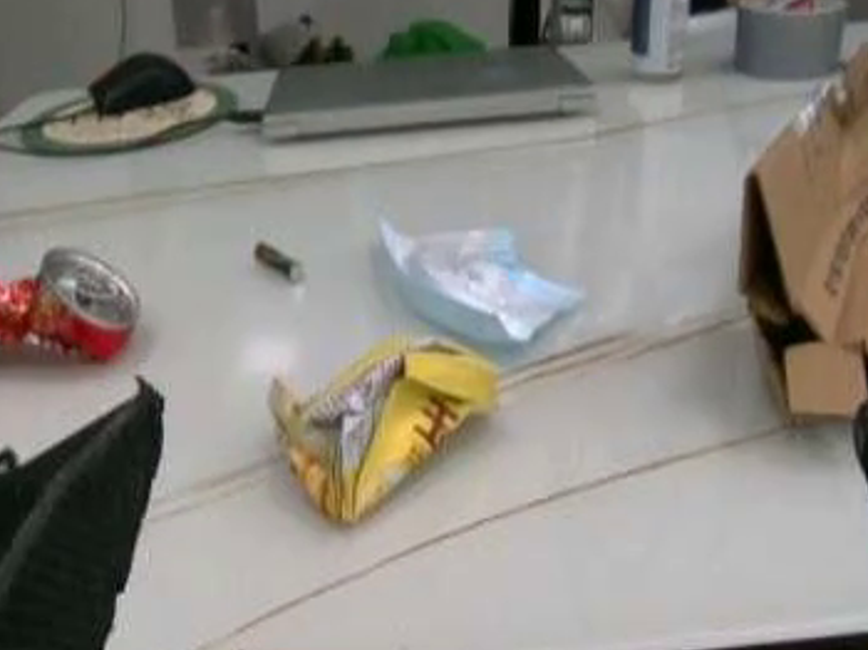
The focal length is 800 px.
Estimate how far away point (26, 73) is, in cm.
249.2
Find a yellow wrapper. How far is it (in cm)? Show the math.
Pixel: (380, 420)
Edge pixels: (289, 460), (500, 389)
Apparent size = √((500 - 289)² + (460 - 389)²) = 223 px
Physical size ≈ 9.6 cm
Depth = focal length · physical size / apparent size = 800 · 9.6 / 223 = 34.4 cm
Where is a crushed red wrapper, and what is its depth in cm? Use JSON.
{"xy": [21, 296], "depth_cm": 44.7}
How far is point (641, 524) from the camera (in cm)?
31.9
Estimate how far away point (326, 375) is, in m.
0.42
